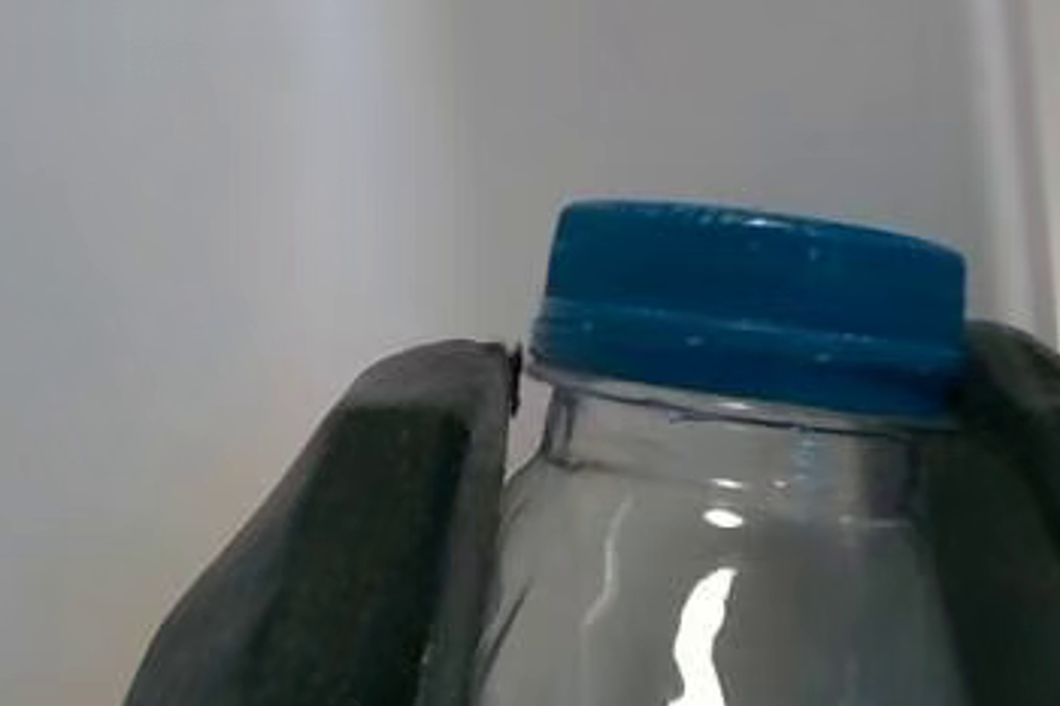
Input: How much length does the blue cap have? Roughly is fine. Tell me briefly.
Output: The physical length of the blue cap comes to roughly 1in.
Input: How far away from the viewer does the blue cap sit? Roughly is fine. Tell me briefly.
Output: The camera sees the blue cap at a depth of 3in.
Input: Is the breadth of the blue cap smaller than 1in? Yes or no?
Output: Yes.
